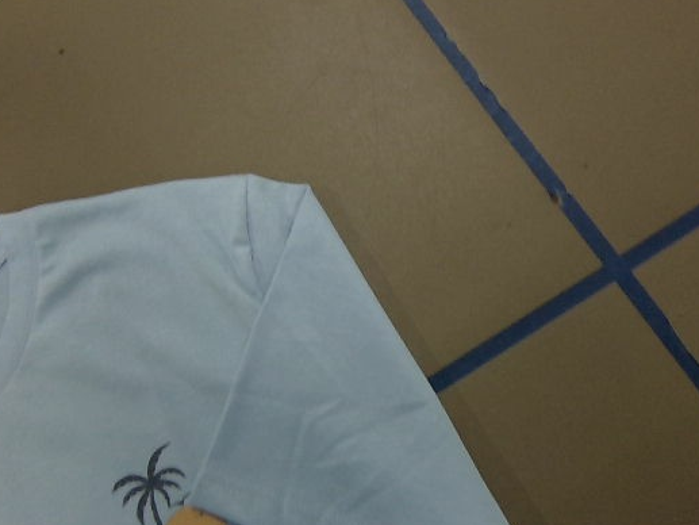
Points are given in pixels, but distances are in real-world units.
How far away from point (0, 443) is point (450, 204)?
0.956 ft

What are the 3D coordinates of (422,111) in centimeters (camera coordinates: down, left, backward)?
(-9.1, -4.4, -38.1)

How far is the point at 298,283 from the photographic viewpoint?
357 millimetres

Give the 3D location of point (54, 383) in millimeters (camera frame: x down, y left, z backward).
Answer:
(70, 170, -366)

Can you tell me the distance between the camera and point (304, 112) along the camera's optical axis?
0.39 meters

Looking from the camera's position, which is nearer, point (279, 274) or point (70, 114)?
point (279, 274)

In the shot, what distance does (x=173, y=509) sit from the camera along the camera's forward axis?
0.33 m

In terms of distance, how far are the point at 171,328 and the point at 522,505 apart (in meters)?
0.21

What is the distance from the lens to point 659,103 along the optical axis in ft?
1.17

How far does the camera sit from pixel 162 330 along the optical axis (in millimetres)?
364

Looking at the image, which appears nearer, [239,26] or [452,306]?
[452,306]

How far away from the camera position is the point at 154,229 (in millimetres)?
385

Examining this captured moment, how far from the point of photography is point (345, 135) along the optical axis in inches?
15.14

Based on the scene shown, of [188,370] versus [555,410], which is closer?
[555,410]

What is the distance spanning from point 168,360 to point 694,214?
30.3cm

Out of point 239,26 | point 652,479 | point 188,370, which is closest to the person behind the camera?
point 652,479

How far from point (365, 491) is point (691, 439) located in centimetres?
16.5

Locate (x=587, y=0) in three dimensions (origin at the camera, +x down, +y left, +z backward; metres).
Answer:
(-0.161, -0.147, -0.385)

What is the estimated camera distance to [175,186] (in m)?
0.39

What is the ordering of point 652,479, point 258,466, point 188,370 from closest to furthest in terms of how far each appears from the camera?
1. point 652,479
2. point 258,466
3. point 188,370

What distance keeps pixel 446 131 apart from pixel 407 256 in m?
0.08

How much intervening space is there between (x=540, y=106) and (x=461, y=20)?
0.08 m

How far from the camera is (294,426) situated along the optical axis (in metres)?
0.33
